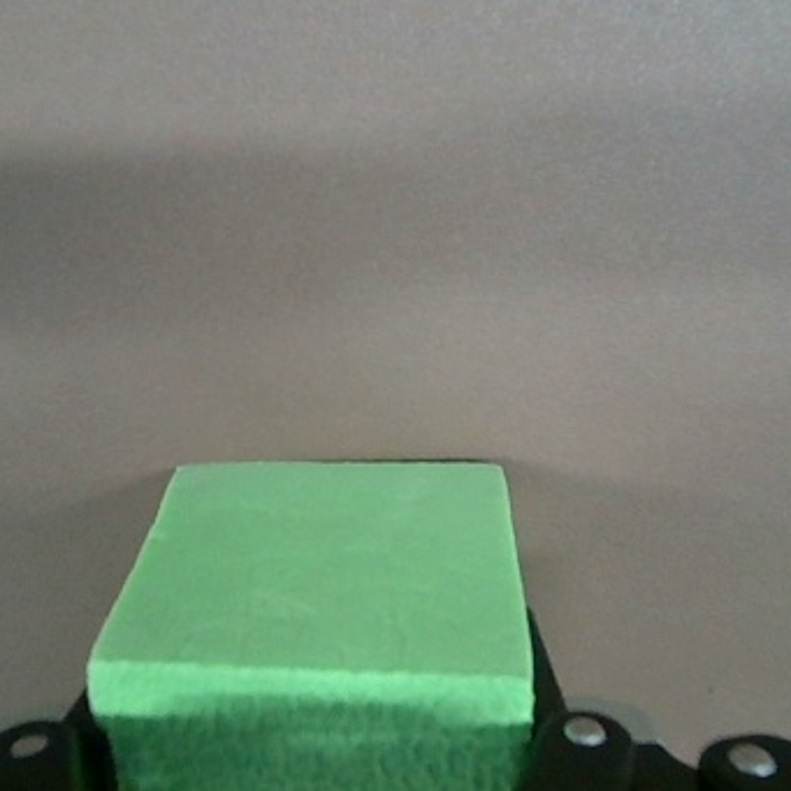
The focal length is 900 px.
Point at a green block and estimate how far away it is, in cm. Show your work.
Pixel: (309, 678)
Endpoints: (89, 666), (530, 666)
Apparent span = 530 - 89 = 441 px
Physical span ≈ 5.5 cm
Depth = focal length * physical span / apparent span = 900 * 5.5 / 441 = 11.2 cm
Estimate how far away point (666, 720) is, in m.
0.184
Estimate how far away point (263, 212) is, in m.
0.152
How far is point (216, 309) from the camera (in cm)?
15.6
